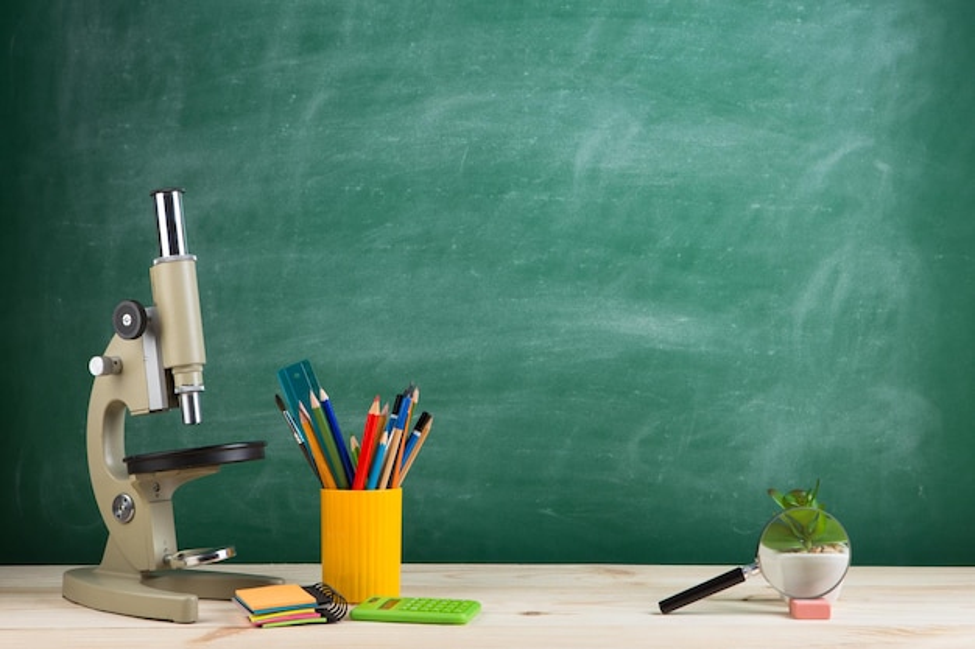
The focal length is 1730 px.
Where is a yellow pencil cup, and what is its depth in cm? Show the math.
Pixel: (362, 542)
Opposite edges: (360, 491), (363, 599)
Span in the image = sqrt((363 - 360)**2 + (599 - 491)**2) = 108 px
Physical span ~ 9.5 cm
Distance = focal length * physical span / span in the image = 1730 * 9.5 / 108 = 152.2 cm
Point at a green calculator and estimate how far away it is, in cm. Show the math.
Pixel: (416, 610)
Opposite edges: (349, 613), (480, 609)
Span in the image = sqrt((480 - 349)**2 + (613 - 609)**2) = 131 px
Physical span ~ 10.9 cm
Distance = focal length * physical span / span in the image = 1730 * 10.9 / 131 = 143.9 cm
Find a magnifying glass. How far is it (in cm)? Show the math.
Pixel: (787, 559)
Opposite edges: (661, 606), (849, 537)
Span in the image = sqrt((849 - 661)**2 + (606 - 537)**2) = 200 px
Physical span ~ 17.4 cm
Distance = focal length * physical span / span in the image = 1730 * 17.4 / 200 = 150.5 cm
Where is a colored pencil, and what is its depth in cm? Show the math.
Pixel: (404, 431)
Opposite edges: (391, 484), (411, 385)
Span in the image = sqrt((411 - 391)**2 + (484 - 385)**2) = 101 px
Physical span ~ 9.0 cm
Distance = focal length * physical span / span in the image = 1730 * 9.0 / 101 = 154.2 cm
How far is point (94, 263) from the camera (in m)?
1.775
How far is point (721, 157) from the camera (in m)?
1.773
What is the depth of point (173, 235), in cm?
149.2
